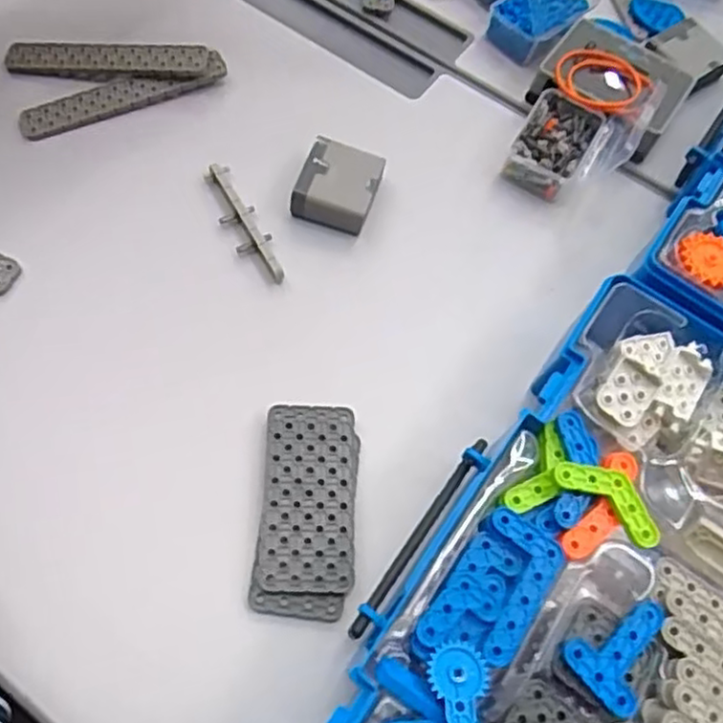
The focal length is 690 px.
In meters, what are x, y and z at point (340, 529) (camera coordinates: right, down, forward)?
(-0.012, 0.090, 0.382)

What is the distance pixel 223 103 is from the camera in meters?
0.499

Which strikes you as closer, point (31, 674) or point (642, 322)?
point (31, 674)

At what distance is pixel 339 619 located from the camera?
1.216 feet

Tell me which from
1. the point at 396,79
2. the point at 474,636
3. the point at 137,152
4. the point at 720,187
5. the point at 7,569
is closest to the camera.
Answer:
the point at 474,636

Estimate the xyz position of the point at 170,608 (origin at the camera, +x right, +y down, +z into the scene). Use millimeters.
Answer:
(-100, 129, 368)

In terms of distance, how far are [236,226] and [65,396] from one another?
15.3 cm

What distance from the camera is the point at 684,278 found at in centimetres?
40.1

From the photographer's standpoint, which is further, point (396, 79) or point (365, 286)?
point (396, 79)

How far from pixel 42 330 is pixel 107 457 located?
0.093 m

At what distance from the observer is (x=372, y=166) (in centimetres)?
45.8

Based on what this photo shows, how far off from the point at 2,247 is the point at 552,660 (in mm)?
396

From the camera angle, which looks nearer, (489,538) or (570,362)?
(489,538)

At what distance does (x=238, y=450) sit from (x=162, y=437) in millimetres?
48

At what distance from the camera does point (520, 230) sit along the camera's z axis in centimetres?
49.4

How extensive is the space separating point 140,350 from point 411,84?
294mm

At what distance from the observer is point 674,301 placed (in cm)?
39.5

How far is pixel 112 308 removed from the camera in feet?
1.427

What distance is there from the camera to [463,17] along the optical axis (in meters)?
0.560

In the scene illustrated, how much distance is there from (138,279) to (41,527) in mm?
160

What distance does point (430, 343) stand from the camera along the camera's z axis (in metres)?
0.453

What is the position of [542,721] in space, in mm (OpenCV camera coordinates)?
(79, 157, 317)

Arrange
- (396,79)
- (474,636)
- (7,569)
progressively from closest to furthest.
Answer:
(474,636), (7,569), (396,79)
